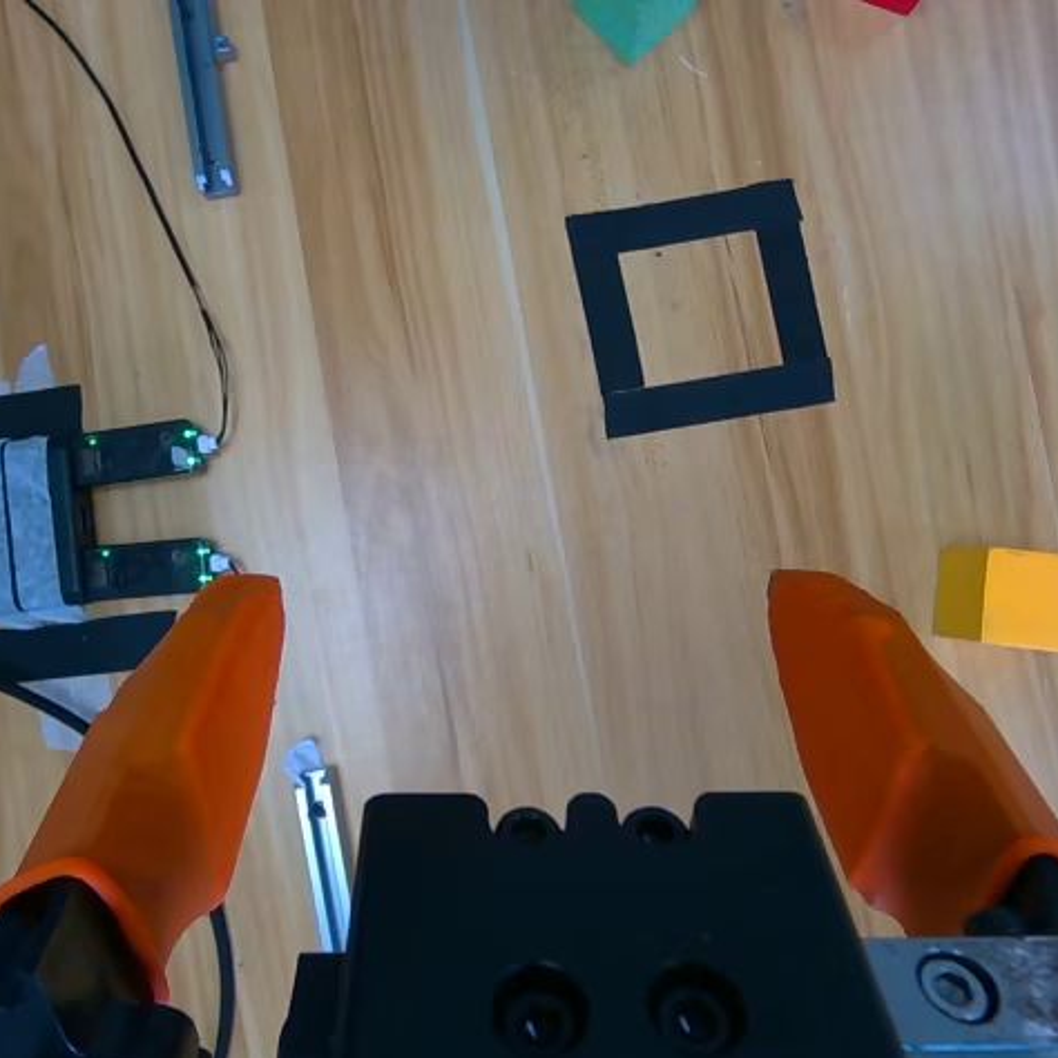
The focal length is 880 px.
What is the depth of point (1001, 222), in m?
0.39
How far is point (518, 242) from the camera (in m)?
0.39
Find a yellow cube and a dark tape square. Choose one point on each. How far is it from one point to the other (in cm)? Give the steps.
Yellow cube: pixel (1012, 599), depth ≈ 34.0 cm
Dark tape square: pixel (699, 304), depth ≈ 38.7 cm
Gap in the image plane ≈ 17.0 cm
Depth gap = 38.7 - 34.0 = 4.7 cm
Distance = √(gap in the image plane² + depth gap²) = √(17.0² + 4.7²) = 17.6 cm
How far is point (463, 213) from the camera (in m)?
0.39
